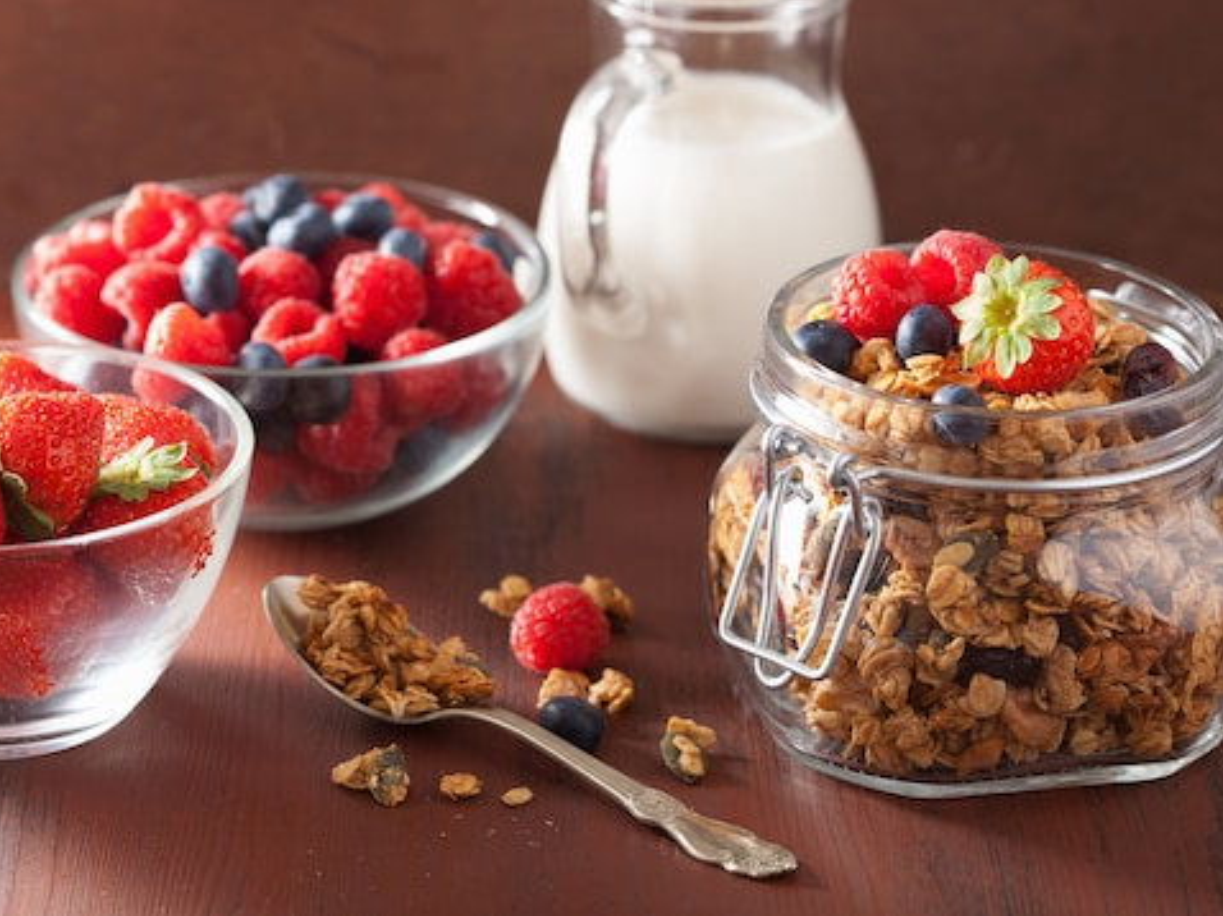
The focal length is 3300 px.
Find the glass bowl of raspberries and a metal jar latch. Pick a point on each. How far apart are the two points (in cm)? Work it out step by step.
Glass bowl of raspberries: pixel (313, 321), depth ~ 77.3 cm
Metal jar latch: pixel (786, 538), depth ~ 66.9 cm
Offset across the image ~ 11.3 cm
Depth offset = 77.3 - 66.9 = 10.4 cm
Straight-line distance = sqrt(offset across the image**2 + depth offset**2) = sqrt(11.3**2 + 10.4**2) = 15.4 cm
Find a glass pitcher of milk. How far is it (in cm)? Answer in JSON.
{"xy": [702, 152], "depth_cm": 80.7}
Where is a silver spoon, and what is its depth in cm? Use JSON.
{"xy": [569, 756], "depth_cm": 66.9}
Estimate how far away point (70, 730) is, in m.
0.672
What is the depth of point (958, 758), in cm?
65.8
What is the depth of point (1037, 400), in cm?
65.3
